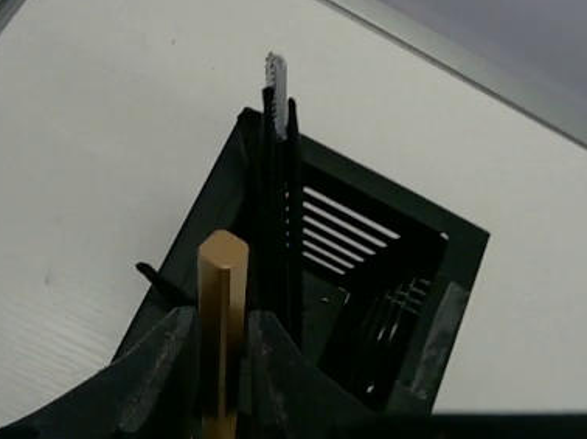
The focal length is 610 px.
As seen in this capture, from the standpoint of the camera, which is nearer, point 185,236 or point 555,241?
point 185,236

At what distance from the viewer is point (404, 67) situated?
1.373 ft

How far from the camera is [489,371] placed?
36.1cm

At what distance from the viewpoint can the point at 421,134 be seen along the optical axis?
0.404 m

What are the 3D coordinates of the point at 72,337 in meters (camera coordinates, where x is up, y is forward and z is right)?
(-0.061, 0.304, -0.115)

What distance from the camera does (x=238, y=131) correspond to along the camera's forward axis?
22.1 centimetres

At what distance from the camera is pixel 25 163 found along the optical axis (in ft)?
1.078

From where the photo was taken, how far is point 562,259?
0.400 meters

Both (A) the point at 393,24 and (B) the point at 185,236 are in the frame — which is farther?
(A) the point at 393,24

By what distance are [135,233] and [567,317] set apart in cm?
26.9

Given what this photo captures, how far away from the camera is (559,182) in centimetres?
41.9

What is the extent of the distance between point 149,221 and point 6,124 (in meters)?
0.098

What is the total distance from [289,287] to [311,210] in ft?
0.113

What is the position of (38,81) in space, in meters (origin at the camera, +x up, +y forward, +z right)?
(0.081, 0.346, -0.149)

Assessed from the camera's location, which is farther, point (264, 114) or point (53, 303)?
point (53, 303)

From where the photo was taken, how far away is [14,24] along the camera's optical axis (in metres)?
0.355
